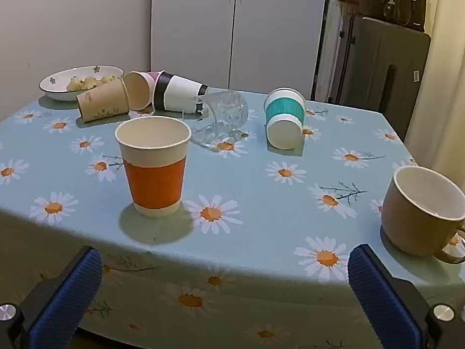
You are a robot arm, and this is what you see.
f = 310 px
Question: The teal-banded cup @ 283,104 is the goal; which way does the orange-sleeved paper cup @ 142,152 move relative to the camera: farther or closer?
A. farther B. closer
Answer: A.

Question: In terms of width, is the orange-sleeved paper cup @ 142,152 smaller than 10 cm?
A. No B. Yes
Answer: B.

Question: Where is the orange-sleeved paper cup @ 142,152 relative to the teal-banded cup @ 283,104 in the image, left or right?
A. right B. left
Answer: B.

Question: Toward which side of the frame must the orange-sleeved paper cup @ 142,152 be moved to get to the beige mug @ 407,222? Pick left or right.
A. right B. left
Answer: A.

